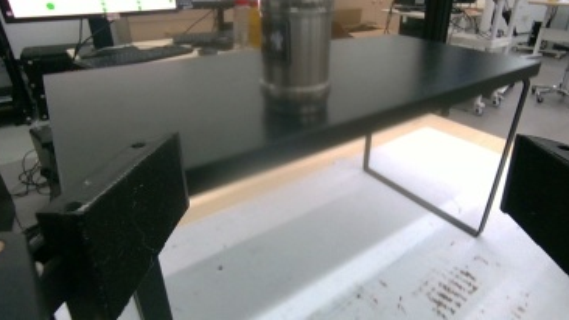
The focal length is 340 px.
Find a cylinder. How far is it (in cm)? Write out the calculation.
Pixel: (294, 33)
Opposite edges: (261, 43), (330, 43)
Apparent size = 330 - 261 = 69 px
Real size ~ 3.8 cm
Depth = focal length * real size / apparent size = 340 * 3.8 / 69 = 18.7 cm
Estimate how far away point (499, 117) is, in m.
2.582
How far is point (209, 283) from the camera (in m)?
0.349
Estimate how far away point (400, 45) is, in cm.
40.3
